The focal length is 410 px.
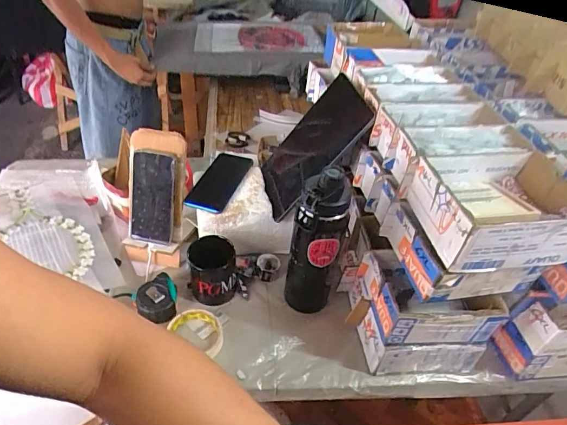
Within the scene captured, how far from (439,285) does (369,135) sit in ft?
0.87

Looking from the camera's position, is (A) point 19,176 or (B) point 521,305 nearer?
(B) point 521,305

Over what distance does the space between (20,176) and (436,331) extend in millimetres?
968

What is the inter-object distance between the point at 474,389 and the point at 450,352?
0.323 ft

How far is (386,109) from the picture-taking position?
2.126 ft

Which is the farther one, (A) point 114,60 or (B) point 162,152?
(A) point 114,60

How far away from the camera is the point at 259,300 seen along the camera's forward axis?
0.76 meters

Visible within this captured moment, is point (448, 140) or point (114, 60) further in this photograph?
point (114, 60)

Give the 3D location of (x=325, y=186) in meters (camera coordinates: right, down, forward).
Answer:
(0.057, -0.036, 0.581)

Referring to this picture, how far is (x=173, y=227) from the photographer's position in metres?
0.77

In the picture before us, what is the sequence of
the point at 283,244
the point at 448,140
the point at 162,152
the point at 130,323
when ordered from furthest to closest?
1. the point at 283,244
2. the point at 162,152
3. the point at 448,140
4. the point at 130,323

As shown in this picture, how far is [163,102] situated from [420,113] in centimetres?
231.9

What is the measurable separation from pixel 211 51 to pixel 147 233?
3.185 feet

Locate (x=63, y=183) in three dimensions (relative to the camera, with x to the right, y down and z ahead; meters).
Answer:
(-0.536, -0.072, 0.957)

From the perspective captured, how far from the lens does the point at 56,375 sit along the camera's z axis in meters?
0.27

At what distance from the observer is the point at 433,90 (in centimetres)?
69.9

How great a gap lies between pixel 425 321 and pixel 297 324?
22.9 cm

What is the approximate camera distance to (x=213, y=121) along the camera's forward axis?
131.3 cm

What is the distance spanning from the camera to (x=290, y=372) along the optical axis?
0.66 metres

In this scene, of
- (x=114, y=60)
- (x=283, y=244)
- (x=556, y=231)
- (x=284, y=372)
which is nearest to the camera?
(x=556, y=231)

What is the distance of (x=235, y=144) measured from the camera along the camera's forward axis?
1226 mm

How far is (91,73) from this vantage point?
1.33 metres

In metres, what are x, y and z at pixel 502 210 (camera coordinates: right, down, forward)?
(0.271, -0.002, 0.538)
